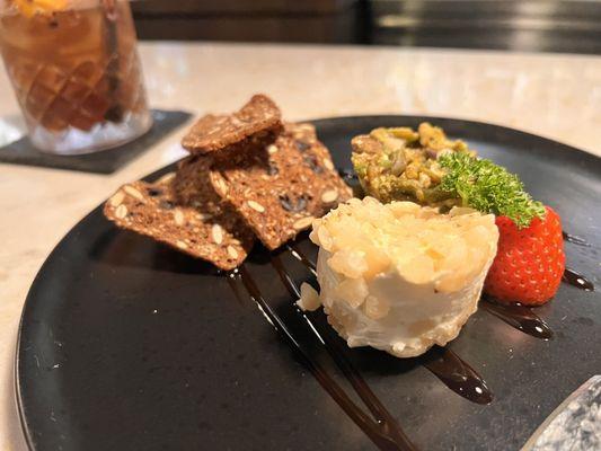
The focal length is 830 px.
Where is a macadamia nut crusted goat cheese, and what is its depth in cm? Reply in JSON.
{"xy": [400, 272], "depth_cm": 25.6}
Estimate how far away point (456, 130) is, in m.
0.385
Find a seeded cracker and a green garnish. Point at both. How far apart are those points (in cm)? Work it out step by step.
Seeded cracker: at (183, 220), depth ≈ 32.3 cm
Green garnish: at (488, 188), depth ≈ 28.4 cm
Offset in the image plane ≈ 11.0 cm
Depth offset = 32.3 - 28.4 = 3.9 cm
Distance = √(offset in the image plane² + depth offset²) = √(11.0² + 3.9²) = 11.7 cm
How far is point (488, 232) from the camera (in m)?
0.269
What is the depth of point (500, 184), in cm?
28.4
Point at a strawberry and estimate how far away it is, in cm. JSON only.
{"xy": [528, 261], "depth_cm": 28.6}
